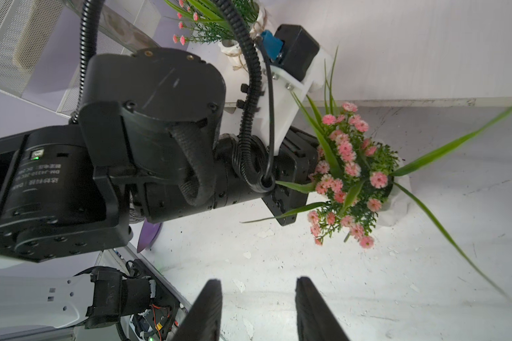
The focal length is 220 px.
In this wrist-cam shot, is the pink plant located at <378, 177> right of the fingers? Yes
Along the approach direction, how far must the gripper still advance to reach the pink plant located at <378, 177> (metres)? 0.088 m ahead.
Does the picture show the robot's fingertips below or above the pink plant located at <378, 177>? In the picture, the robot's fingertips are below the pink plant located at <378, 177>.
